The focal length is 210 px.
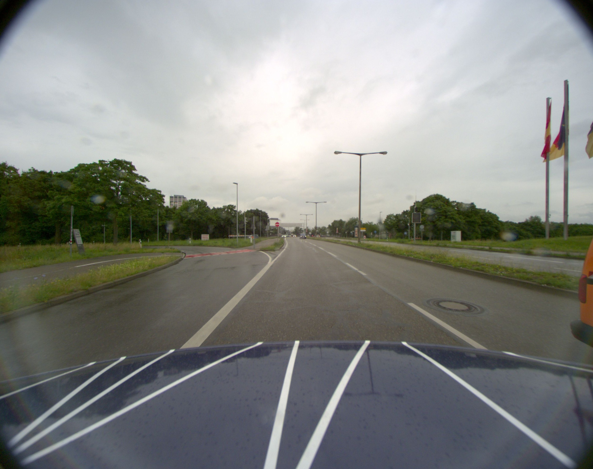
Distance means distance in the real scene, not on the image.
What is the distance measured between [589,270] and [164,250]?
25.9 m

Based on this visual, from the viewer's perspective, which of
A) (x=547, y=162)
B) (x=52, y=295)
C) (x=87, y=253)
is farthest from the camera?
(x=547, y=162)

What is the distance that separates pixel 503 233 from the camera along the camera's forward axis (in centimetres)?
312

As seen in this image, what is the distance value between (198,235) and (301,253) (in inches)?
2742

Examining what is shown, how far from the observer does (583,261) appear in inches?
82.7

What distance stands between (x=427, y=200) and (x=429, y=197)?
112cm

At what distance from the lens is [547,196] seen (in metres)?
27.8

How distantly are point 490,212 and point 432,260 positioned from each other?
257 ft

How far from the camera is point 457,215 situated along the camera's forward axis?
50212 mm

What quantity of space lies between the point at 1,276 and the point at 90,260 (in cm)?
623

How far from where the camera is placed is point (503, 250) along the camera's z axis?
3055 mm

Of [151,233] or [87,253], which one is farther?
[151,233]

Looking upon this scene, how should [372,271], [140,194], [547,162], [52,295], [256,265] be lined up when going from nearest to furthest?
1. [52,295]
2. [372,271]
3. [256,265]
4. [140,194]
5. [547,162]

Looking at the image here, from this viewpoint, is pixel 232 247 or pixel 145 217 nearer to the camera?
pixel 232 247

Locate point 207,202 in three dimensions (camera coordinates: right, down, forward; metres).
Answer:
(-27.02, -10.25, 62.49)

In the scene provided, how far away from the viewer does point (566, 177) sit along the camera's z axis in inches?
970

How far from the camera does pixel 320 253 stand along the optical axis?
15591 millimetres

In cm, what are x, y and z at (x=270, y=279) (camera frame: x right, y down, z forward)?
(-99, 157, 761)

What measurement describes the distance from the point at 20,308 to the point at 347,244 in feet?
75.5

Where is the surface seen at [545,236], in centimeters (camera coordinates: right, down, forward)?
(307, 0, 257)

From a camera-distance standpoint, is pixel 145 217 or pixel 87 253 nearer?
pixel 87 253

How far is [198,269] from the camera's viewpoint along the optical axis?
1029cm

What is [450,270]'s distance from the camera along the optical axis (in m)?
7.90
